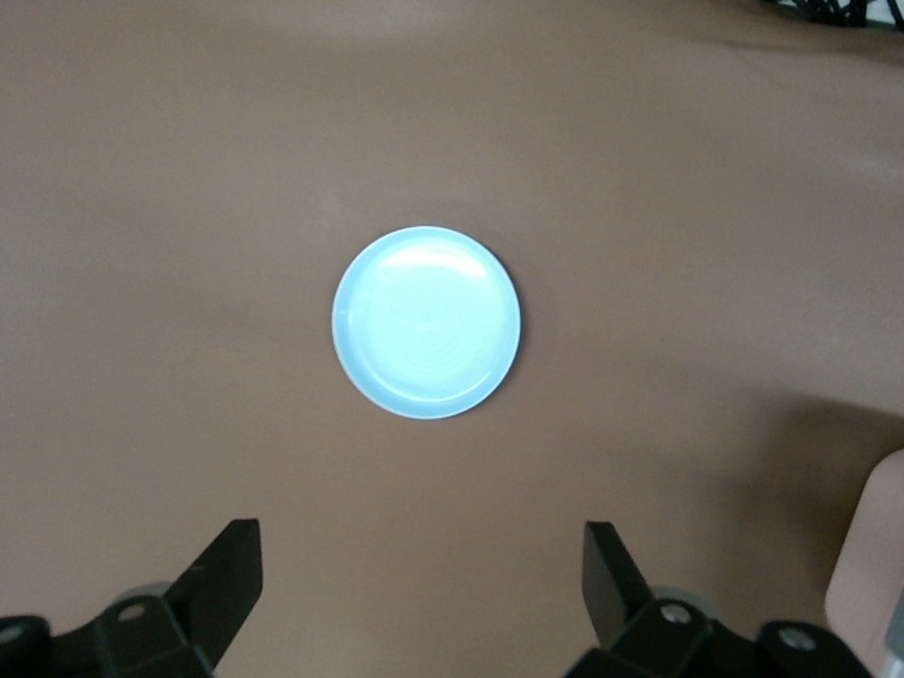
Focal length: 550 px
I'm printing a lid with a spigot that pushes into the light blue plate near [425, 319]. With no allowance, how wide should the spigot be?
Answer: about 16.8 cm
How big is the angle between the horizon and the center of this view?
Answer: about 78 deg
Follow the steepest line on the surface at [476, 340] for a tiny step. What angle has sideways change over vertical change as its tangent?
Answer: about 85 deg
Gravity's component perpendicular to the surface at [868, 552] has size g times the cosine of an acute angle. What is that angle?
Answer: about 80 deg
